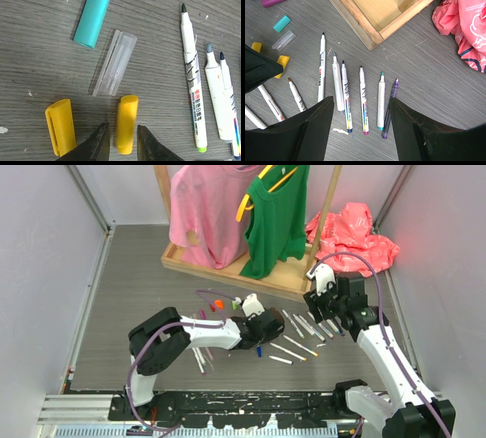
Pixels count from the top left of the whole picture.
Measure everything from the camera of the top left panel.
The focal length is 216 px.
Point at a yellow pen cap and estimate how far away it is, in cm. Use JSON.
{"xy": [127, 121], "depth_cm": 14.4}
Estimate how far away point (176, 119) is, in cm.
18.7
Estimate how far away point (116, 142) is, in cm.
15.1
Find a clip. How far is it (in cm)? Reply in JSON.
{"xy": [59, 127], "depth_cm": 12.4}
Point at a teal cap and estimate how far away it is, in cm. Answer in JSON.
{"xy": [91, 17], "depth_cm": 11.7}
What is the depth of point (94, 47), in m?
0.132
